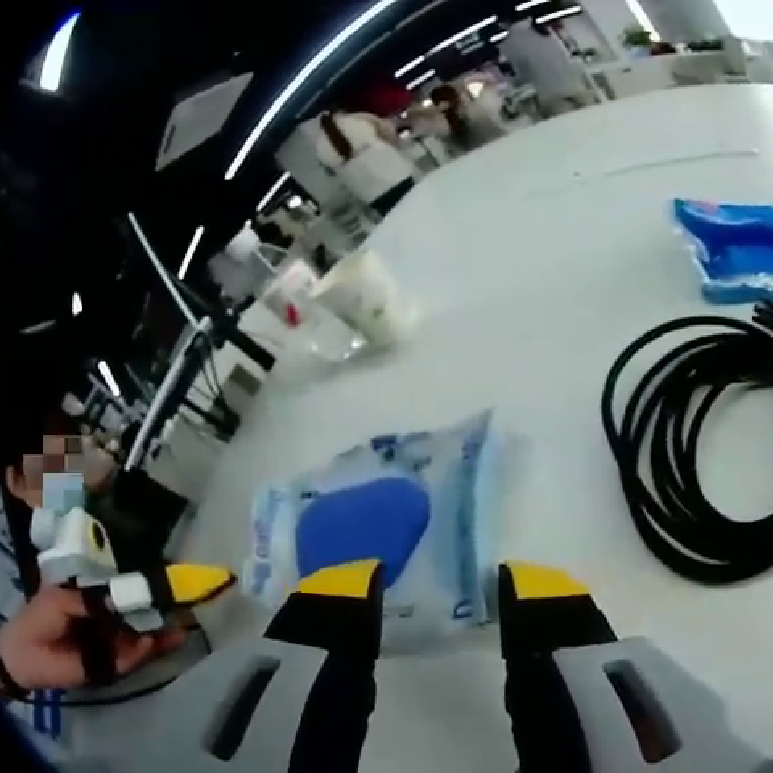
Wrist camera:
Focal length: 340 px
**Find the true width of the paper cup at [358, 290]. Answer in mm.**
55 millimeters

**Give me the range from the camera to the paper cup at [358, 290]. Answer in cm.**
26.4 centimeters

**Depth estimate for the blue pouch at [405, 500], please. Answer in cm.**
17.4 centimeters

